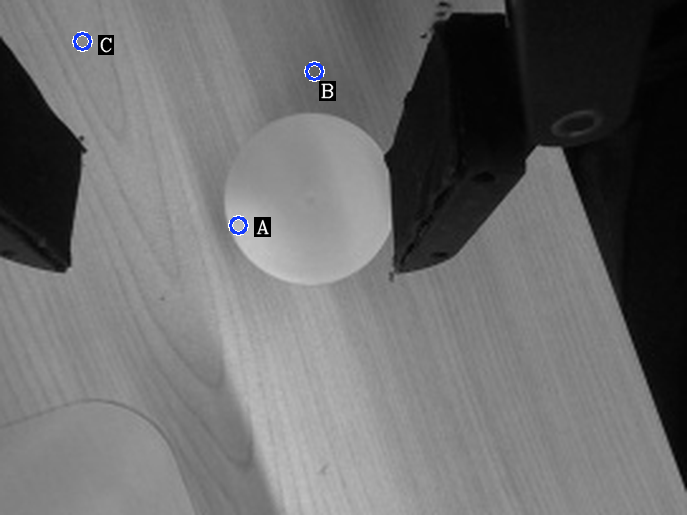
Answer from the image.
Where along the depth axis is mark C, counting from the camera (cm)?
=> 17.4 centimeters
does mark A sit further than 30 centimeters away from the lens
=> no
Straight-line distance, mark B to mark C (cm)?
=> 7.8 centimeters
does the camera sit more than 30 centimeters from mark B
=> no
